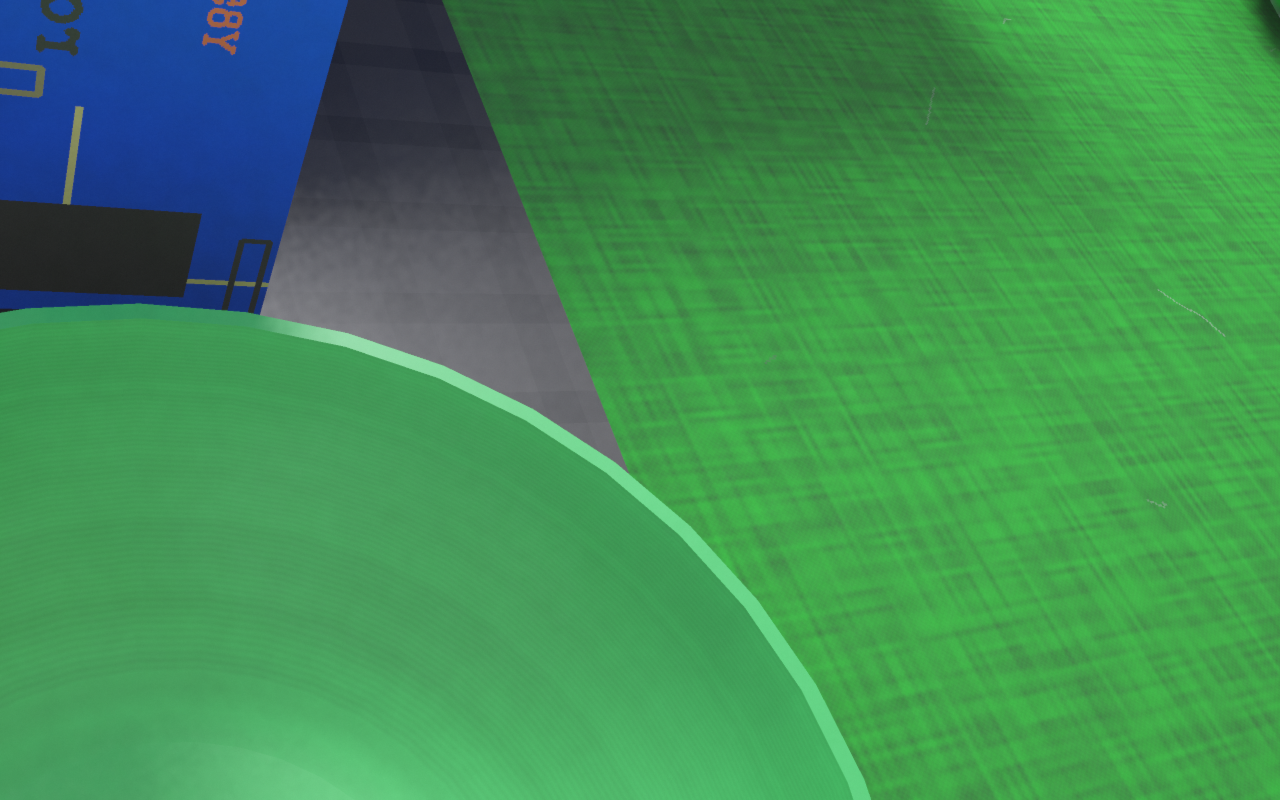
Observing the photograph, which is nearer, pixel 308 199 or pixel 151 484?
pixel 151 484

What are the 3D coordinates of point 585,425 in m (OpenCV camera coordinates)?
(-0.011, 0.005, 0.305)

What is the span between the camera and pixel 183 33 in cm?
23.4

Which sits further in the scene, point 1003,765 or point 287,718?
point 1003,765

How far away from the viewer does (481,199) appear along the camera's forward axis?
13.34 inches

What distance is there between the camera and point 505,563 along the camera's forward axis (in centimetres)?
24.3

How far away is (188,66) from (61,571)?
0.082 m

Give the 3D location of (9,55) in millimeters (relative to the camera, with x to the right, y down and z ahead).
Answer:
(-97, -53, 228)

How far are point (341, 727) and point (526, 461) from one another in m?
0.051

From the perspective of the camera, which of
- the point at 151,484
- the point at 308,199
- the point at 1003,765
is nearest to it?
the point at 151,484

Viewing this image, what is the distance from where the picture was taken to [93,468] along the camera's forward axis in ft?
0.745

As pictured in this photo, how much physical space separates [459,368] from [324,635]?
7.8 centimetres

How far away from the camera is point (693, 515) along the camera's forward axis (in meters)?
0.302

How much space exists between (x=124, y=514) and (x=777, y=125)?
231mm

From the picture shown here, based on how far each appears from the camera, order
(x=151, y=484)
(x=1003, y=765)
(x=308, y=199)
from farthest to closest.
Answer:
(x=308, y=199) > (x=1003, y=765) > (x=151, y=484)

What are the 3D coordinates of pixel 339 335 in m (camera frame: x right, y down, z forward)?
(-0.048, -0.010, 0.236)

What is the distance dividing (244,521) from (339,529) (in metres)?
0.015

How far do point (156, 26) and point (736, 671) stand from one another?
0.443ft

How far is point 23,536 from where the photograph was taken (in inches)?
8.75

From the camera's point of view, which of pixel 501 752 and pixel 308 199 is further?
pixel 308 199

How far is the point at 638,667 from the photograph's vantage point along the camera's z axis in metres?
0.238

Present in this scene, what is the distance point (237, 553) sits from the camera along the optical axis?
237mm

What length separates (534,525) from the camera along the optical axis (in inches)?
9.54
